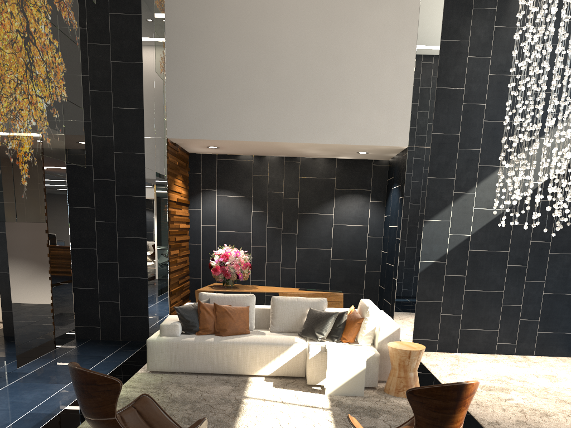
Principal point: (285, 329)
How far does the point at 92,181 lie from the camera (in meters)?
6.53

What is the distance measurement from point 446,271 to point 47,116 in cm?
511

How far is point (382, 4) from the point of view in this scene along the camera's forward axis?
6.03 m

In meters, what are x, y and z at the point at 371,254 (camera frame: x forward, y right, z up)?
(7.95, 1.42, 1.23)

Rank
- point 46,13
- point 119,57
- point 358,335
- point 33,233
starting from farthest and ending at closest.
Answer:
point 33,233
point 119,57
point 358,335
point 46,13

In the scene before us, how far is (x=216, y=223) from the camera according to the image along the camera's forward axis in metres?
7.89

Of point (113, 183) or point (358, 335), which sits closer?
point (358, 335)

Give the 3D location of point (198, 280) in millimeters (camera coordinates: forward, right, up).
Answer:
(8086, -1458, 831)

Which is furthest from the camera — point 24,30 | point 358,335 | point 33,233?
point 33,233

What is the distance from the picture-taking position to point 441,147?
6.37m

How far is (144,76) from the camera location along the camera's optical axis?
6.25 metres

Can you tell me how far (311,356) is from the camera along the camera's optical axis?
513 centimetres

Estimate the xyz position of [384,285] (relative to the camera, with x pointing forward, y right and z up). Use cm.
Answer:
(761, 157, 70)

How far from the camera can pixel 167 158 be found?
6.47 metres

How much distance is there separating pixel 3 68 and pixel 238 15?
3611mm

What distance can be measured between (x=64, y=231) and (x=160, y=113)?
6.84ft

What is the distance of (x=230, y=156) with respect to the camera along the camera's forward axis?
25.2 feet

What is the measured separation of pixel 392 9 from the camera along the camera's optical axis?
6.04m

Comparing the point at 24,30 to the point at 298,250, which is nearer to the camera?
the point at 24,30

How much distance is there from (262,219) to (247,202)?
360 mm

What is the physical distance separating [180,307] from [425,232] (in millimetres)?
3473

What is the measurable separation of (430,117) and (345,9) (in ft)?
5.62

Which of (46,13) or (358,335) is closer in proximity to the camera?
(46,13)
